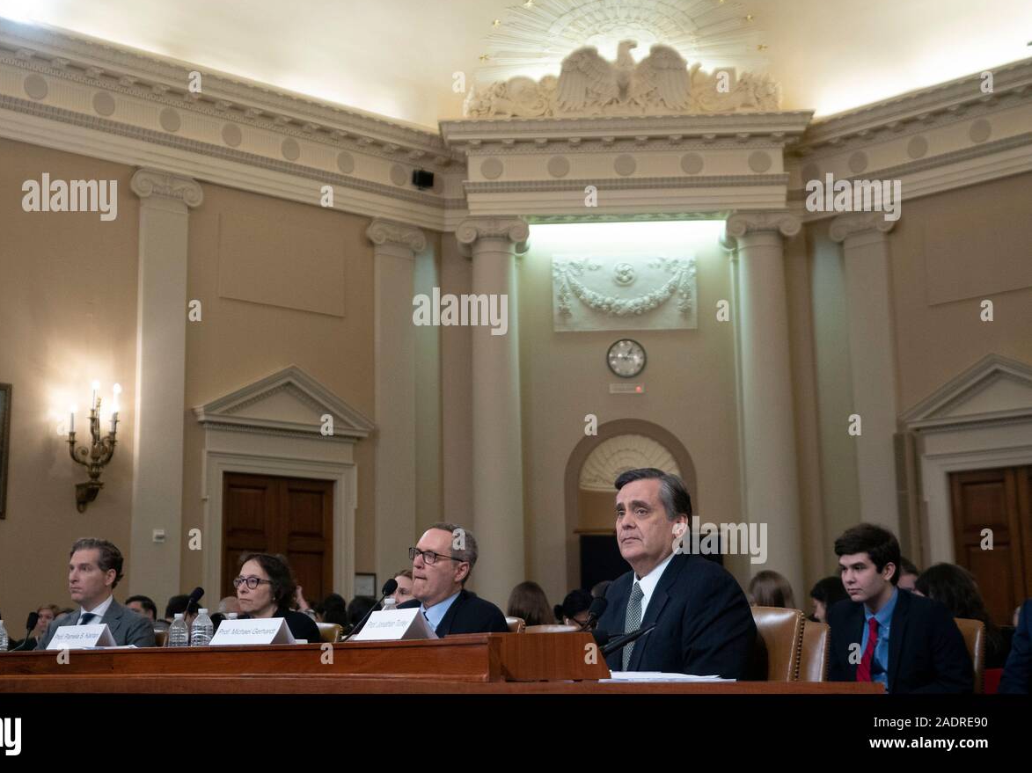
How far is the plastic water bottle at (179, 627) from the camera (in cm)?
538.7
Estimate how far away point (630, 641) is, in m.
3.133
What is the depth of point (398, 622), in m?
3.311
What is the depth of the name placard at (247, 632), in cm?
384.2
